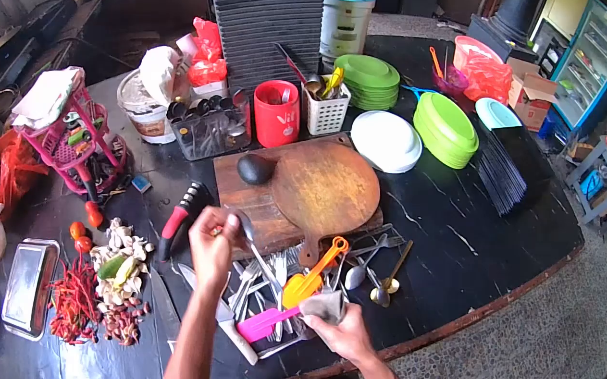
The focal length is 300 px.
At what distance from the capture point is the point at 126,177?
0.737 meters

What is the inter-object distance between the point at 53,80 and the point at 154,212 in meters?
0.449

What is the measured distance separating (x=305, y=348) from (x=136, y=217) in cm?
52.6

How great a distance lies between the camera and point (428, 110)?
0.836 metres

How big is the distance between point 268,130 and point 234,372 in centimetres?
59.7

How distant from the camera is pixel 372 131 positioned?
2.731ft

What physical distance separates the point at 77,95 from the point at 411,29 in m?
3.307

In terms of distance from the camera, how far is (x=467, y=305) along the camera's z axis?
24.64 inches

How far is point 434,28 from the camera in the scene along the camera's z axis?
300.2cm

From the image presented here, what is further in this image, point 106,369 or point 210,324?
point 106,369

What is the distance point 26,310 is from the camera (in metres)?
0.462

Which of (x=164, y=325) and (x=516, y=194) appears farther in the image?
(x=516, y=194)

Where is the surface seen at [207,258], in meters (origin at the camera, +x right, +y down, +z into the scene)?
(-0.136, 0.097, 0.396)

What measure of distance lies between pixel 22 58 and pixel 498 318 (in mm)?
3257

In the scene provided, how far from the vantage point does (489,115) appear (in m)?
0.878

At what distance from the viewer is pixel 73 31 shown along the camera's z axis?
1404 millimetres

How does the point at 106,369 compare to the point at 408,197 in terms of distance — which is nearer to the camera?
the point at 106,369

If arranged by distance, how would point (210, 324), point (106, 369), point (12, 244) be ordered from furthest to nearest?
1. point (12, 244)
2. point (106, 369)
3. point (210, 324)

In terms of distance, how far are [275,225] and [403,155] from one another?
412 mm

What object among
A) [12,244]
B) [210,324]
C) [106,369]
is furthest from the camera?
[12,244]

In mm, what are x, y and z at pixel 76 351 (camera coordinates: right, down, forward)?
(-530, 377, 463)

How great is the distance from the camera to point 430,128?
831 millimetres

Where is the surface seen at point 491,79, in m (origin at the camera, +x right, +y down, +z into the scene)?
(0.771, -0.455, 0.956)
